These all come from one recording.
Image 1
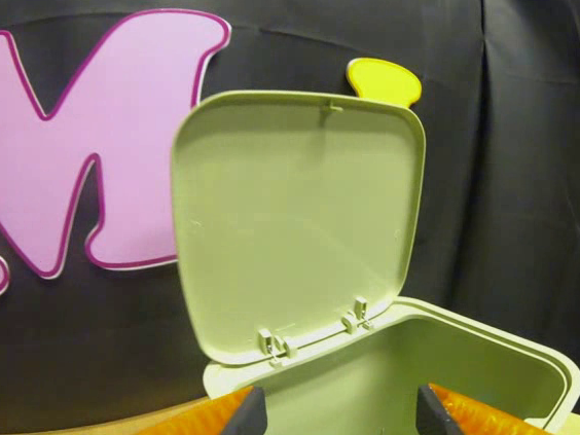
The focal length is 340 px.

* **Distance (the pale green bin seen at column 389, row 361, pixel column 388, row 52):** 19.9 in
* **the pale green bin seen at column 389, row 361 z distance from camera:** 11.5 in
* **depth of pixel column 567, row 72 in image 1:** 20.0 in
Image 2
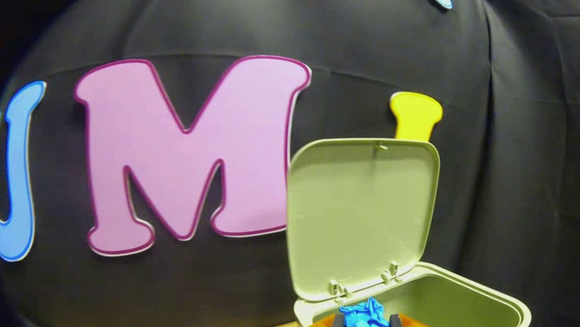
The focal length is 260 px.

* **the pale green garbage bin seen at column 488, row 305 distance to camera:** 7.1 in
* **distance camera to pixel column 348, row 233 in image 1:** 9.7 in
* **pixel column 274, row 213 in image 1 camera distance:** 8.4 in
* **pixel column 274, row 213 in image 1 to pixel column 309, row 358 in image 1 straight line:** 5.0 in
